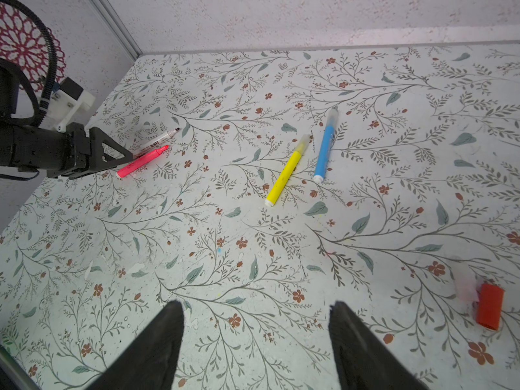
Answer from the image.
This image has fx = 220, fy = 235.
**From the camera's view, which side of the pink pen seen at (156, 153) should you push, left or right, to slide it toward the blue pen seen at (331, 122)?
a: left
b: right**
a

**If I drag the pink pen seen at (156, 153) straight toward the yellow pen seen at (273, 197), which way does it move in the image, right or left?
a: right
b: left**
a

**If a crop box centered on the red pen cap seen at (491, 294) were slid until it was centered on the blue pen seen at (331, 122), would it slide left or right?
a: right
b: left**
b

**Counting items across the picture from one side, which side, left or right, should you count from for the yellow pen seen at (273, 197) to be counted before the red pen cap seen at (491, 294)?
a: left
b: right**
a

**Someone ordered these by distance from the lens, farthest first: the blue pen seen at (331, 122), then the red pen cap seen at (491, 294). Is that wrong or correct?
a: correct
b: wrong**
a

